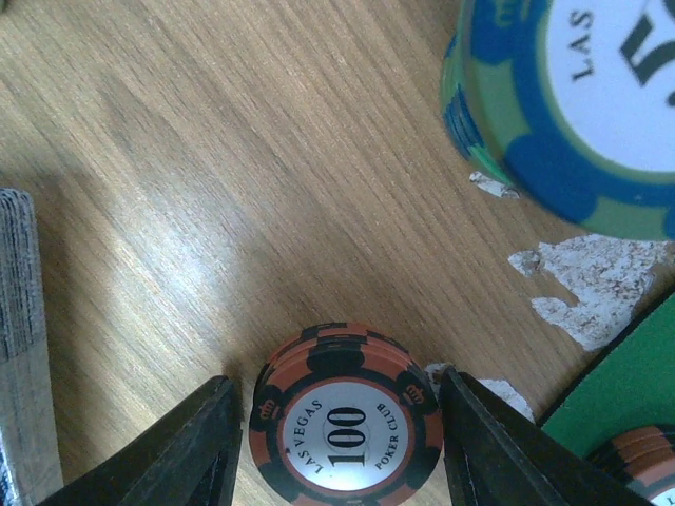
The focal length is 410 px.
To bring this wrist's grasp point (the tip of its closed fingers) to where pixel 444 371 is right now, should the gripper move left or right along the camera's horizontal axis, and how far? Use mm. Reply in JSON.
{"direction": "right", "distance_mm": 23}

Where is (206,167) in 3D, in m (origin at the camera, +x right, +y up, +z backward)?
(-0.027, 0.018, -0.085)

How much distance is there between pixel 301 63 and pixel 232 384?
6.8 cm

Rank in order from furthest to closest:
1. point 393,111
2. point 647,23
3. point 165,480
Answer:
point 393,111 → point 165,480 → point 647,23

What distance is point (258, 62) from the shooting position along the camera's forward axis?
81 mm

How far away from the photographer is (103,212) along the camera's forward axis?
0.09m

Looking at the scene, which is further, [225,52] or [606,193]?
[225,52]

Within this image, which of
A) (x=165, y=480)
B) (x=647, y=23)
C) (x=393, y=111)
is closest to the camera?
(x=647, y=23)

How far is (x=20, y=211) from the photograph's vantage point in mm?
75

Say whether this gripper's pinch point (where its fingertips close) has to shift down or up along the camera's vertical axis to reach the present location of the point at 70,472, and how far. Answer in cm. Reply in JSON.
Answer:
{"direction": "down", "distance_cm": 2.1}

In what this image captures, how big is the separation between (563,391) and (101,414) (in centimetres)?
10.9

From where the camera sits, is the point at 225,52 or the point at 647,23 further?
the point at 225,52

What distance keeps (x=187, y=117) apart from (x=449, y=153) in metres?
0.05

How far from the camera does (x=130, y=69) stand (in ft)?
0.27

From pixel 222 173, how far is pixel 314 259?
0.087 feet

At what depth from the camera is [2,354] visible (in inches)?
2.86

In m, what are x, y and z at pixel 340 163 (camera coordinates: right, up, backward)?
(0.000, 0.019, -0.085)

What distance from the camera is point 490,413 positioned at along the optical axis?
72 millimetres

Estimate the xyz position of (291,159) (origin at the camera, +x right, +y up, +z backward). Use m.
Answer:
(-0.010, 0.019, -0.085)

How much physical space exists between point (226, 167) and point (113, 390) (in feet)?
0.20

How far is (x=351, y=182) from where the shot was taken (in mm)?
86

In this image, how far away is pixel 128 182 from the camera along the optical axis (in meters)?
0.09

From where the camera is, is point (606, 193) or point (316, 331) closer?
point (606, 193)

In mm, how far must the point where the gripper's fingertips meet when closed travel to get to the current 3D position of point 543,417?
48

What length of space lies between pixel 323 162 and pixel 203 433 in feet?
0.19

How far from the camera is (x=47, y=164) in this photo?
8.5 cm

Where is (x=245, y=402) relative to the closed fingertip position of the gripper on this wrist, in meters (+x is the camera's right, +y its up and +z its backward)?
(-0.022, -0.002, -0.001)
